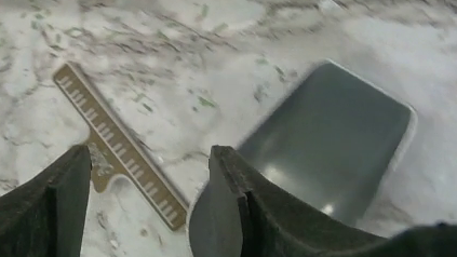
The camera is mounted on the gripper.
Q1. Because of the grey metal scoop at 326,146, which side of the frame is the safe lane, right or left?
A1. Left.

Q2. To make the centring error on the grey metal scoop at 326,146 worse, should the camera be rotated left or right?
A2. Left.

